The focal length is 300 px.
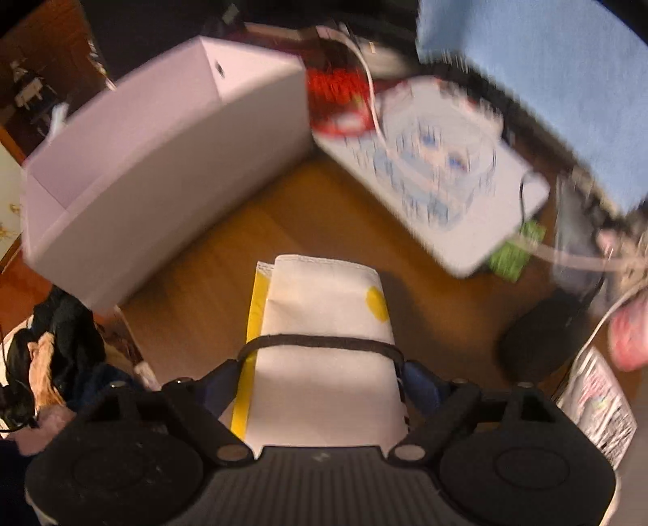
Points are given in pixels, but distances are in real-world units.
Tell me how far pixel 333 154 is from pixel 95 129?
310mm

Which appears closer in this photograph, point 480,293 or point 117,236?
point 117,236

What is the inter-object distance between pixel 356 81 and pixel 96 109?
1.114ft

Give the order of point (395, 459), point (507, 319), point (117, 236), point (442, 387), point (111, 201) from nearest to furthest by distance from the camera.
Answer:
point (395, 459), point (442, 387), point (111, 201), point (117, 236), point (507, 319)

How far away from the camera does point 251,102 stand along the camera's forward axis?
215mm

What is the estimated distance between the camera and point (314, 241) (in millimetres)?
270

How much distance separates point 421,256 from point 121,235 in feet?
0.87

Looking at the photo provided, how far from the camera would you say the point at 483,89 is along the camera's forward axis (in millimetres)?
311

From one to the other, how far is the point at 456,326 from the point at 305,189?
196 mm

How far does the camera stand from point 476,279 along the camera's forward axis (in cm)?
25.2

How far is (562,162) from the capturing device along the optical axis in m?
0.29

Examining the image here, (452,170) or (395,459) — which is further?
(452,170)

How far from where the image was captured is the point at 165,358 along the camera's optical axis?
233 mm

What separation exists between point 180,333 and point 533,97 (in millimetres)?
430

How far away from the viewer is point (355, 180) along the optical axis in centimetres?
29.6

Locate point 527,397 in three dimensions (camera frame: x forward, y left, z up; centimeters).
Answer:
(7.6, -6.6, -3.3)

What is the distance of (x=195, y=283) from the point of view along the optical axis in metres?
0.26

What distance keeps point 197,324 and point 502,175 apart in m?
0.33

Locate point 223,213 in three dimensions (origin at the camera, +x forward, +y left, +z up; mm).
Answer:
(287, 100, 82)

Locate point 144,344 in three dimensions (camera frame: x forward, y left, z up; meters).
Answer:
(0.237, 0.162, -0.047)

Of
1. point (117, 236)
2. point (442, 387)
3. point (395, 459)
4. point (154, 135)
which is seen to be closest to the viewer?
point (395, 459)

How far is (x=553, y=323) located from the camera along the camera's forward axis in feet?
0.67
